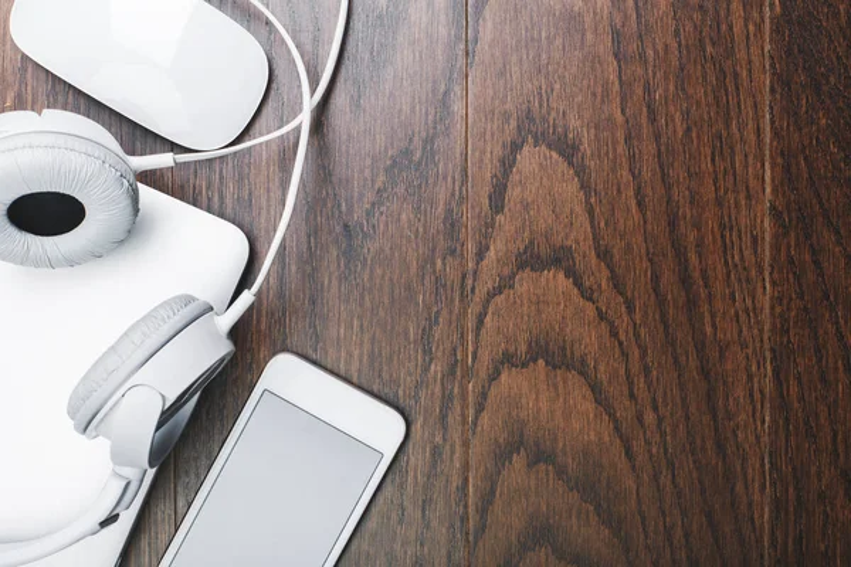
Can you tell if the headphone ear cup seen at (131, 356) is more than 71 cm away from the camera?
no
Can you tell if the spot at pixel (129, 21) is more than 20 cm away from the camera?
yes
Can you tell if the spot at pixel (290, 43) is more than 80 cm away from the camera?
no
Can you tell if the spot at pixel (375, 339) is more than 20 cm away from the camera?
yes
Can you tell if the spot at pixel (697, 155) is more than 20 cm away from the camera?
yes
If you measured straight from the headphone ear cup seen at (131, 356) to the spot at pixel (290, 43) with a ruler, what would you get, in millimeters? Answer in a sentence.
The direct distance between the headphone ear cup seen at (131, 356) and the spot at pixel (290, 43) works out to 153 mm.
